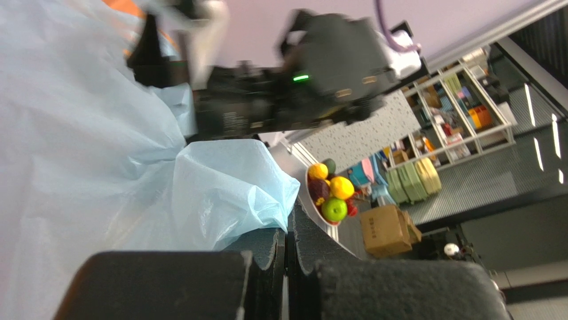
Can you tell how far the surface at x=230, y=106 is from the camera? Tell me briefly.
Around 0.22 meters.
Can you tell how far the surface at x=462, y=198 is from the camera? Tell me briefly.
Around 4.01 meters.
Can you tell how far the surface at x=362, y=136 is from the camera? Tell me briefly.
Around 2.77 meters.
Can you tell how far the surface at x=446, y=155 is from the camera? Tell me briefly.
Around 4.34 meters.
